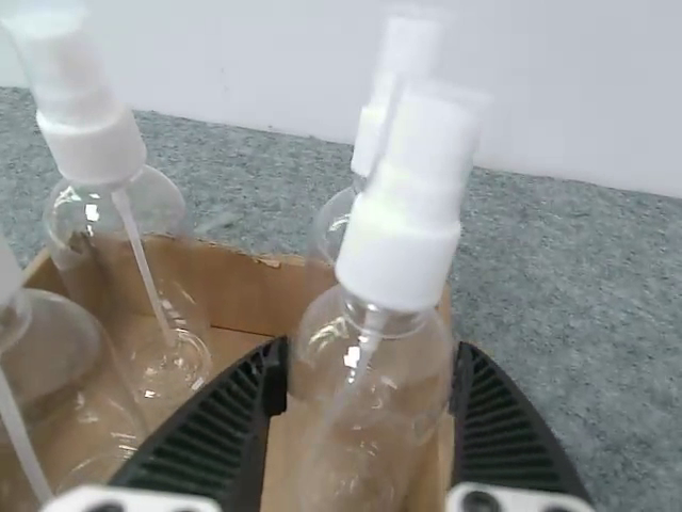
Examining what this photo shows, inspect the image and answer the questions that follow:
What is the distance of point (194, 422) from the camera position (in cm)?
9.2

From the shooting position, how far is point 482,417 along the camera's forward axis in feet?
0.310

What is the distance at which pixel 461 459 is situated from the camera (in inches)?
3.37

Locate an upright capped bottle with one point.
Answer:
(372,363)

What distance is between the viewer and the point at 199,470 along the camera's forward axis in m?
0.082

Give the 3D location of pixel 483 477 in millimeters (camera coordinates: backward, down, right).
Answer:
(-82, 37, 23)

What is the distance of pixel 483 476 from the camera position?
0.270 feet

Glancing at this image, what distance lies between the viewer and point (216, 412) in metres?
0.095

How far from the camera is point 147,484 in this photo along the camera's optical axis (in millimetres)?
79

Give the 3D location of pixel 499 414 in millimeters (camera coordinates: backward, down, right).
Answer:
(-95, 31, 29)

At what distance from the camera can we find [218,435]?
90mm
